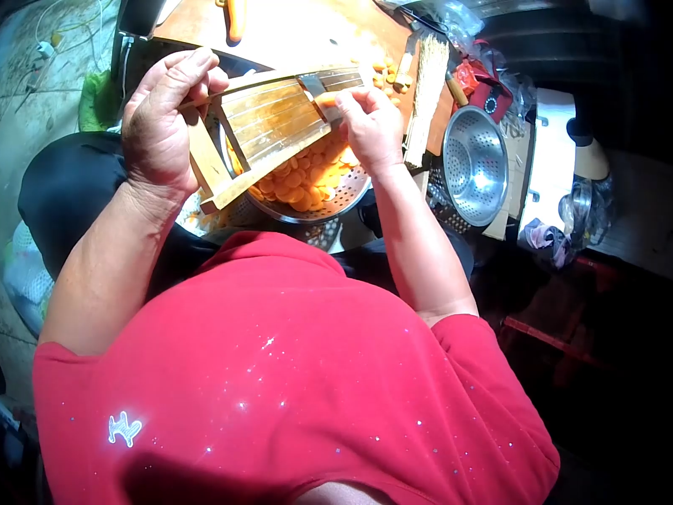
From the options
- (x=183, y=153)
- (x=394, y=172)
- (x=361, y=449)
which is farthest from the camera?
(x=394, y=172)

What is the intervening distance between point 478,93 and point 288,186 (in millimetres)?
668

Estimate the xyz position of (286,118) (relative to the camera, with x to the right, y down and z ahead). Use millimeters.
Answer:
(-52, -143, 246)

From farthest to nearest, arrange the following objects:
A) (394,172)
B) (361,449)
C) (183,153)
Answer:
(394,172) → (183,153) → (361,449)

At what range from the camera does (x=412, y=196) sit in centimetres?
29.1

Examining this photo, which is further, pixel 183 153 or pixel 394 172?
pixel 394 172

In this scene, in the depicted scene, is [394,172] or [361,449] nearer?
[361,449]

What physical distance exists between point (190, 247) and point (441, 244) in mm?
305

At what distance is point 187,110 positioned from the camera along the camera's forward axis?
0.521 feet

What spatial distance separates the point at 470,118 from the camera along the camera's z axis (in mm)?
675

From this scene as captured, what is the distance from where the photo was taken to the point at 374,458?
0.117 m

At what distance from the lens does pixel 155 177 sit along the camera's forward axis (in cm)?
13.9

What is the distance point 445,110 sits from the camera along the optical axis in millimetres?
580

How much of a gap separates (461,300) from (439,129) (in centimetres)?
49.8

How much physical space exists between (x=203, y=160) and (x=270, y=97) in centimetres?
10.6

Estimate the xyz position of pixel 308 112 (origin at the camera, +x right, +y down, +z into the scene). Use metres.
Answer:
(-0.033, -0.172, 0.284)

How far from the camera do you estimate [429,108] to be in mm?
500

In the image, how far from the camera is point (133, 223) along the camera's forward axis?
0.144m

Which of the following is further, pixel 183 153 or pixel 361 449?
pixel 183 153

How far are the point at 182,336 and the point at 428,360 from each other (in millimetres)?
183

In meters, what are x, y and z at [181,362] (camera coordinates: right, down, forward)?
(-0.100, 0.073, 0.136)

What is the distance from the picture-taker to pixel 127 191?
0.452 feet

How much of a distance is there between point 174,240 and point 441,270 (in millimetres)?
319
